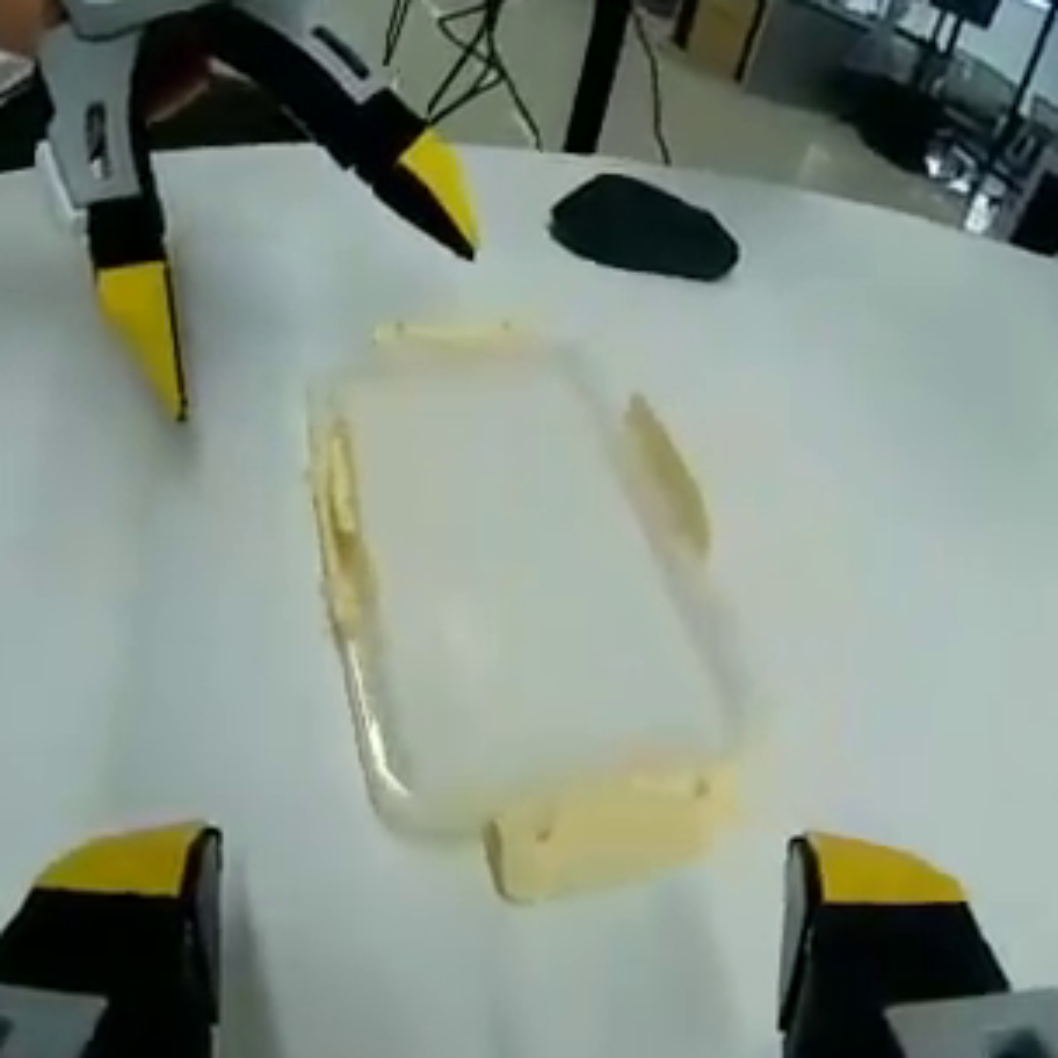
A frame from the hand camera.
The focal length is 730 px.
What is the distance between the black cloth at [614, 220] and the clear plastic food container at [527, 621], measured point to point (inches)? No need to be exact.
9 inches
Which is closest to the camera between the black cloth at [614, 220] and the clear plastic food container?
The clear plastic food container
